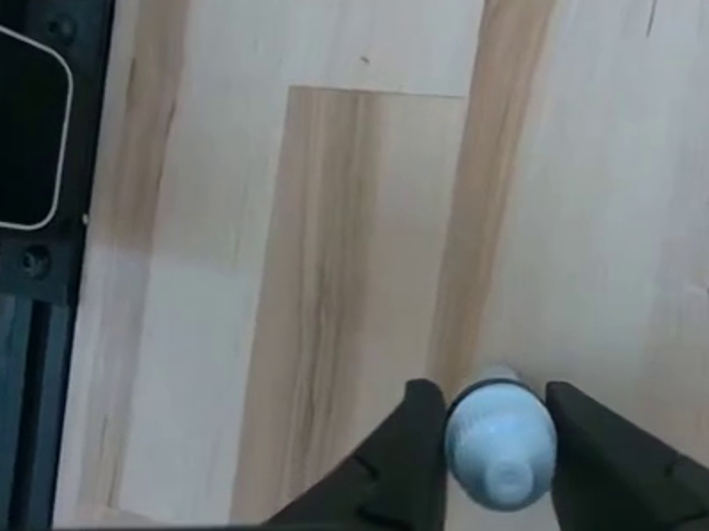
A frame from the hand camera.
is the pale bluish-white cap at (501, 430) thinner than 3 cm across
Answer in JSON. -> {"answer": true}
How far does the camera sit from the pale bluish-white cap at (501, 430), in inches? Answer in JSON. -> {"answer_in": 3}
